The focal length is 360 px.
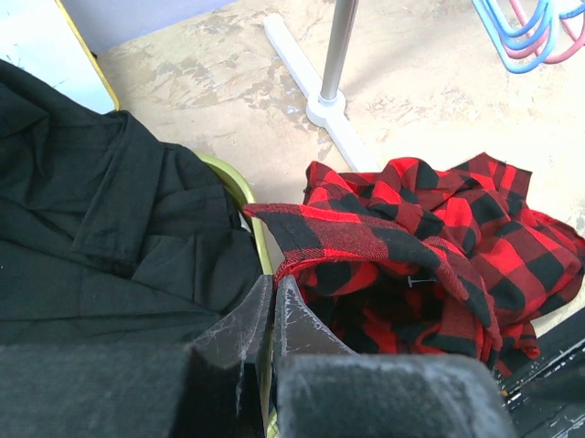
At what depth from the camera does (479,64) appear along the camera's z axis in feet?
1.98

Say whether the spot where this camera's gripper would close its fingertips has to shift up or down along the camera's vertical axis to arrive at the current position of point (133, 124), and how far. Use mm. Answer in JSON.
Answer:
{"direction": "up", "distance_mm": 112}

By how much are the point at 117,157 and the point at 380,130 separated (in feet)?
1.29

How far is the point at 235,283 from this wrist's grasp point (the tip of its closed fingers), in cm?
18.5

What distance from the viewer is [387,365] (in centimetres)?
3.2

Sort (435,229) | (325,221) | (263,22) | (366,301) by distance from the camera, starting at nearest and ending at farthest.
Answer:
(325,221)
(366,301)
(435,229)
(263,22)

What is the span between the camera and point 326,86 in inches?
19.30

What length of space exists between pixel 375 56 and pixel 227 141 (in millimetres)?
293

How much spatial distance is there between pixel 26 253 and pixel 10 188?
5.2cm

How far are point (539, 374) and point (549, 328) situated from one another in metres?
0.06

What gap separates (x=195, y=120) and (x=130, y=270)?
31.6 centimetres

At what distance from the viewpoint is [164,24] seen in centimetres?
59.4

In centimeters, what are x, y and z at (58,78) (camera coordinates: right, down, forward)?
(-31.9, -19.2, 47.0)

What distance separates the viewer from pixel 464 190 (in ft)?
1.51

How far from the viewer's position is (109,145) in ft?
0.98

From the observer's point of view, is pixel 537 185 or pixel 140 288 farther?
pixel 537 185

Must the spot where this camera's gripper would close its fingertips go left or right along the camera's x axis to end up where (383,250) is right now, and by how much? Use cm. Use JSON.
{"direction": "right", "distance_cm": 4.9}

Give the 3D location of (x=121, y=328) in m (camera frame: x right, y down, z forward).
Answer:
(-0.140, 0.085, 0.281)

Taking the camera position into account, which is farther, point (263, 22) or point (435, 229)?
point (263, 22)

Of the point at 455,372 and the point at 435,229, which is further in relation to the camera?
the point at 435,229

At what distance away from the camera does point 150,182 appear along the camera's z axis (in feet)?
1.02

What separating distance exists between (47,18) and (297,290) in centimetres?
53.1

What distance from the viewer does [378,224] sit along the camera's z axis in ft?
0.64

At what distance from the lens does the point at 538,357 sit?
1.550 feet

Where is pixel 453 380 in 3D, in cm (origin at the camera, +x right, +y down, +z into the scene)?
(1.4, 1.4, 3.1)

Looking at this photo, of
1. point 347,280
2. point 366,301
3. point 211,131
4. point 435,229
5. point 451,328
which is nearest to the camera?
point 347,280

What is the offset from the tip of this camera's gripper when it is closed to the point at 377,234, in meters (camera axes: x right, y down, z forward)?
(0.049, -0.018, 0.032)
